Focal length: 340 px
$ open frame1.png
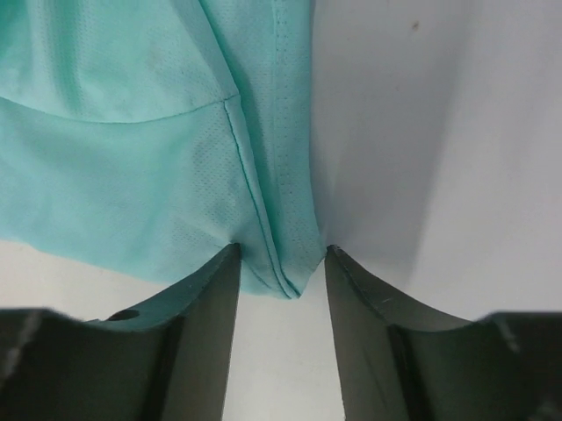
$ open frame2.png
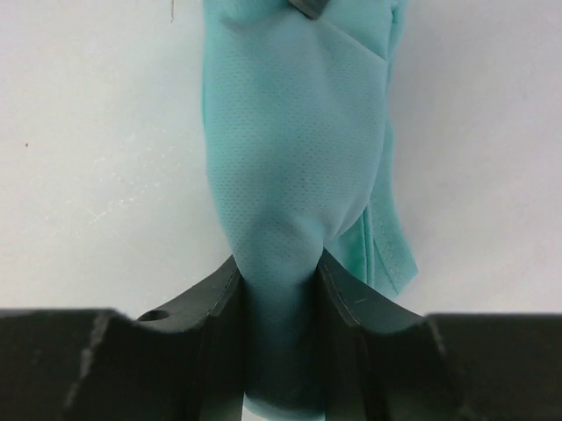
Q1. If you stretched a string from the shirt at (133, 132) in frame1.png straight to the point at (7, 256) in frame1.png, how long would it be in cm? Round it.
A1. 16 cm

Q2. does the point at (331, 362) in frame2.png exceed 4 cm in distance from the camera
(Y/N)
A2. Y

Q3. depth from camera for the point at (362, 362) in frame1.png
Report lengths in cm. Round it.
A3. 8 cm

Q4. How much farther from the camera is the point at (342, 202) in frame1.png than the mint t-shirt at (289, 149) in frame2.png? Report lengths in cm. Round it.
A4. 4 cm

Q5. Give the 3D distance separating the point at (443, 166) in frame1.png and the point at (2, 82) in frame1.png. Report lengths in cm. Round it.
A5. 19 cm

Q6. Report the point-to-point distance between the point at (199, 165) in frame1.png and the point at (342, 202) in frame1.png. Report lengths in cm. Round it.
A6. 6 cm

